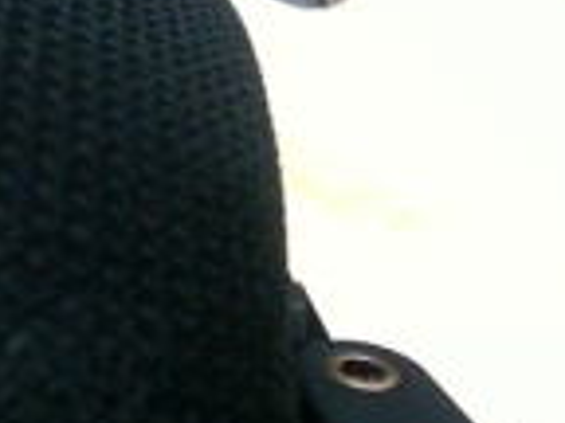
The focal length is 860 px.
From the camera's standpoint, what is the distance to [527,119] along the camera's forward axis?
13.91 inches

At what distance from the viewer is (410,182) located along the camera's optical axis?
30.6 cm

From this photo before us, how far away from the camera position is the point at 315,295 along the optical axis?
0.26 metres

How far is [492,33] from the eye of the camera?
1.248ft

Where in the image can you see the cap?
[25,158]

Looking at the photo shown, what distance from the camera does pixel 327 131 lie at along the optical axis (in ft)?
1.00

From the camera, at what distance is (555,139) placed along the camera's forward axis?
0.35 metres

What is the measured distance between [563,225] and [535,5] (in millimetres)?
126

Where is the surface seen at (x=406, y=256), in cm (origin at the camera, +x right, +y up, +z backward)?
(3.6, -1.4, -28.5)

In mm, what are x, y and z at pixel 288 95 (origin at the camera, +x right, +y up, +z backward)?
(1, 41, -308)

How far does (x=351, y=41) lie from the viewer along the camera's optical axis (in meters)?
0.34

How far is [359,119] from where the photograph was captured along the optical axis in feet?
1.03

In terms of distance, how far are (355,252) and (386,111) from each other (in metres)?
0.07
